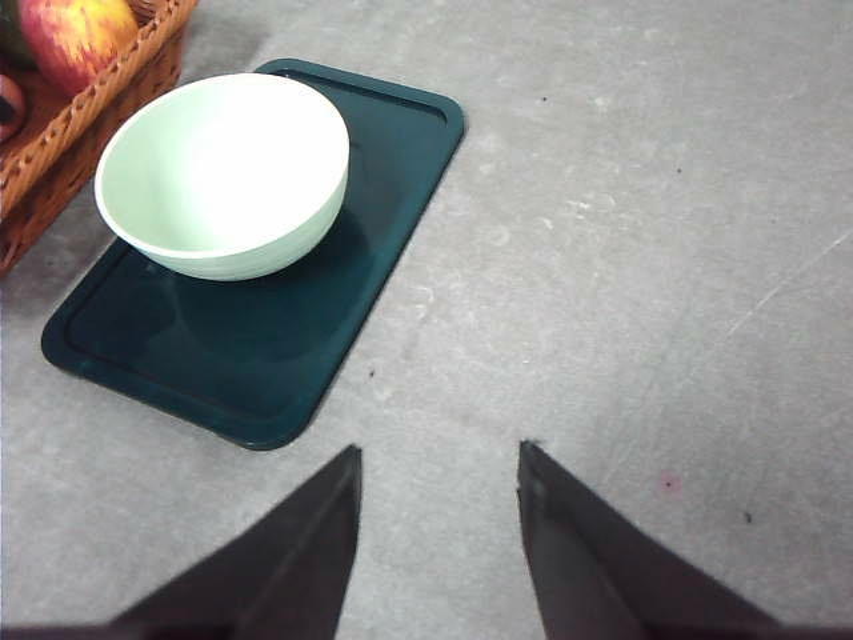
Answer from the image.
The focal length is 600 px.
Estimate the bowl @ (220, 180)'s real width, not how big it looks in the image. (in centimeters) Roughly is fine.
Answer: 12 cm
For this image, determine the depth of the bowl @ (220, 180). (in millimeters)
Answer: 358 mm
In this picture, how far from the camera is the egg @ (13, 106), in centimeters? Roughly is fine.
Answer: 40 cm
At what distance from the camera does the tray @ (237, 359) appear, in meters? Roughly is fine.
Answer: 0.33 m
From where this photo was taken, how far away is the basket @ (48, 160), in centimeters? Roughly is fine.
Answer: 33 cm
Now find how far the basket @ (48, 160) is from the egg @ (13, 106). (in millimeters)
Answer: 116 mm
